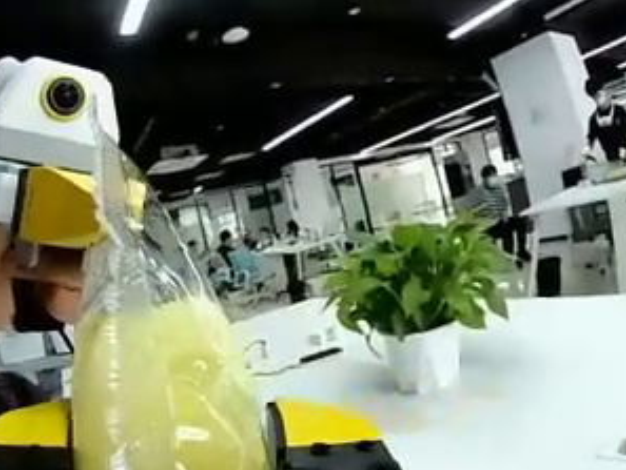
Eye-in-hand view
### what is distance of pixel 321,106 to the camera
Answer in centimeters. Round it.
562 centimeters

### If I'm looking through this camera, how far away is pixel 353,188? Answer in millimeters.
6130 millimeters

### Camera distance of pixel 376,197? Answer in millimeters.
6063 millimeters

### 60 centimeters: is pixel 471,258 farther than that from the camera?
Yes

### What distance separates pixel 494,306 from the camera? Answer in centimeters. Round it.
80 centimeters

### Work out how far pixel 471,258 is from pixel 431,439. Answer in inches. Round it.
12 inches

